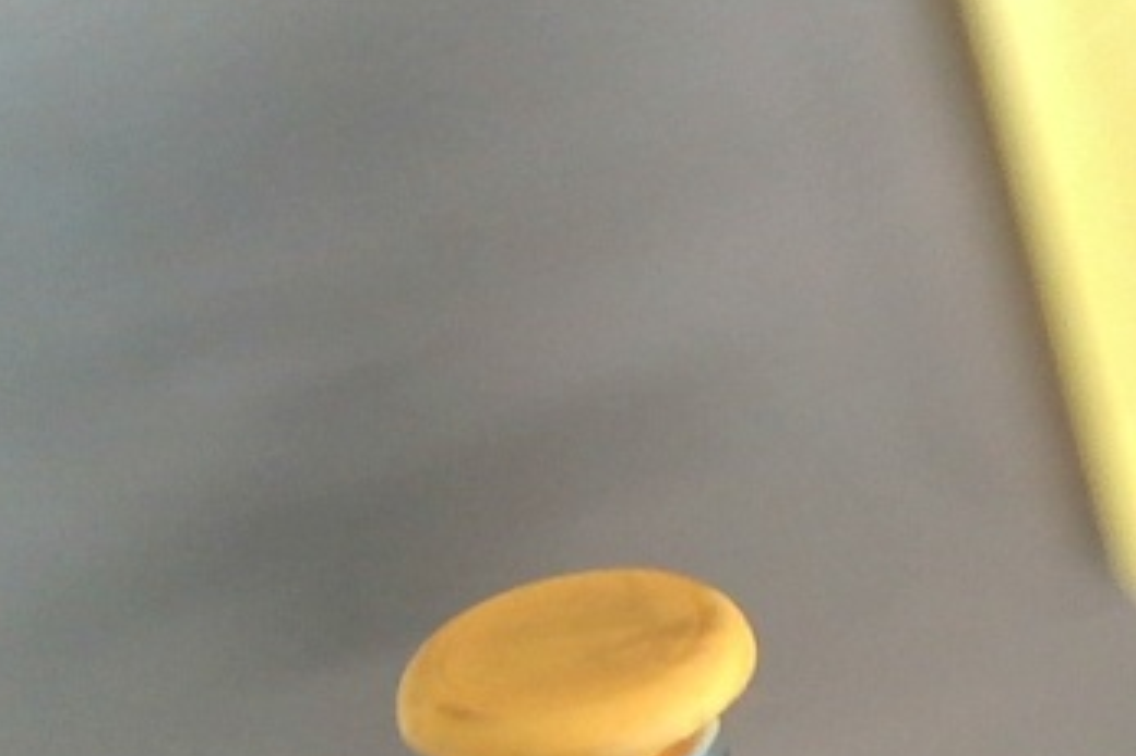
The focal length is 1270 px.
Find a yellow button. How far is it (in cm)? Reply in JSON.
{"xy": [564, 685], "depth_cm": 13.0}
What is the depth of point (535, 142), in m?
0.307
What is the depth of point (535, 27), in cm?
29.5
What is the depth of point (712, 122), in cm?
30.7
